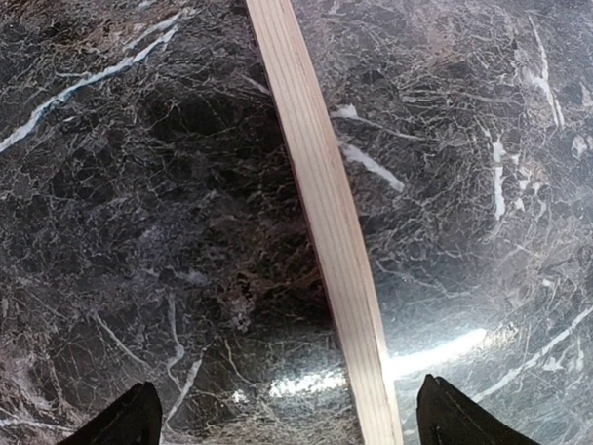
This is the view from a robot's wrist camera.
<question>Give me the depth of the point at (245,432). Tell me briefly.</question>
<answer>Roughly 14.5 cm.</answer>
<question>Let me know the depth of the point at (304,389). Tell me briefly.</question>
<answer>14.5 cm from the camera.</answer>
<question>Quick one: depth of the point at (528,198)? Tell me briefly.</question>
<answer>About 14.5 cm.</answer>
<question>What's the camera's distance to the point at (38,303)? Tell me briefly.</question>
<answer>It's 14.0 cm away.</answer>
<question>What depth does the camera see the point at (39,427) at? Tell me briefly.</question>
<answer>14.3 cm or so.</answer>
